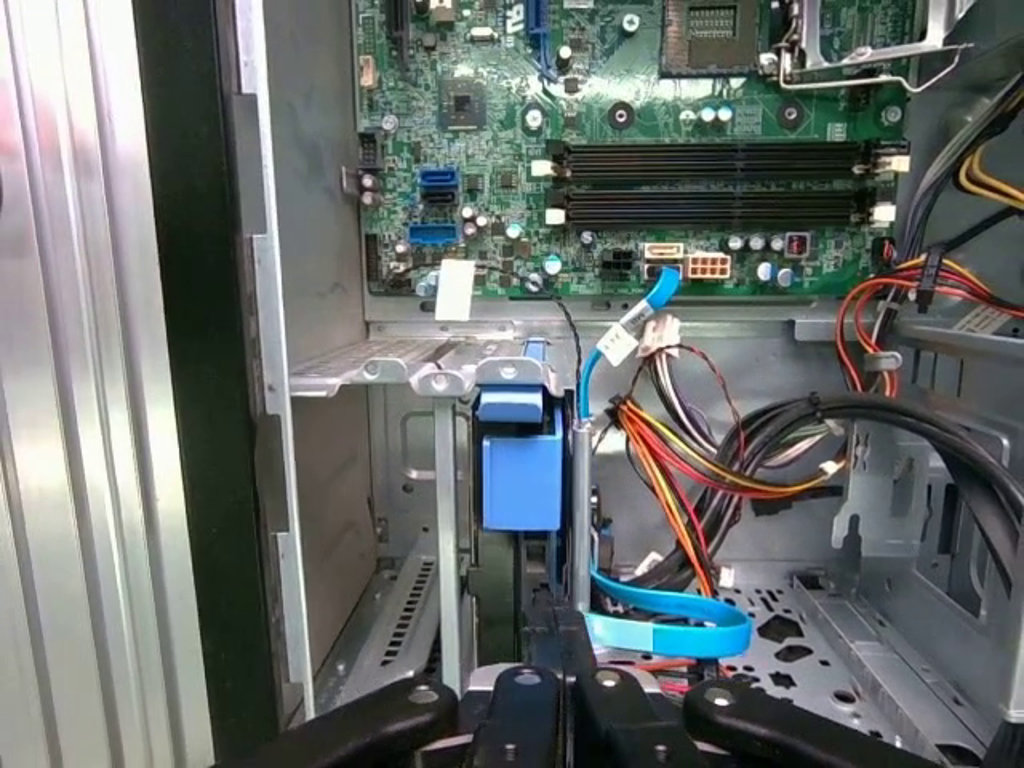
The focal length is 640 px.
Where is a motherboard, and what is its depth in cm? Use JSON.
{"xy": [584, 148], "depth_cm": 28.4}
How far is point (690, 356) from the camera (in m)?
0.313
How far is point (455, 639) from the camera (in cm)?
18.5
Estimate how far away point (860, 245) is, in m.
0.290
